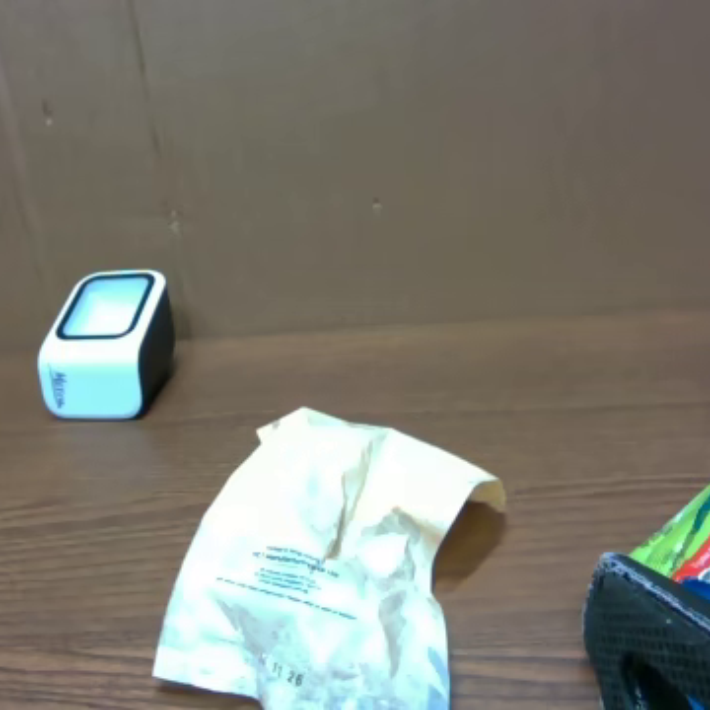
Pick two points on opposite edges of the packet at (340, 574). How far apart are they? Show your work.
True size ≈ 12.0 cm
Edge pixels: (197, 529), (440, 606)
Size in pixels = √((440 − 197)² + (606 − 529)²) = 255 px
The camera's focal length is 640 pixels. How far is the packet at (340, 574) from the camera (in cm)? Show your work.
Distance from the camera = focal length × true size ÷ size in pixels = 640 × 12.0 ÷ 255 = 30.1 cm
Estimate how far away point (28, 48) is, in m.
0.562
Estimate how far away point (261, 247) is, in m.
0.610
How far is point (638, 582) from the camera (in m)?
0.082
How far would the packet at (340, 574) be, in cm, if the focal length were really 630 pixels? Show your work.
Distance from the camera = focal length × true size ÷ size in pixels = 630 × 12.0 ÷ 255 = 29.6 cm
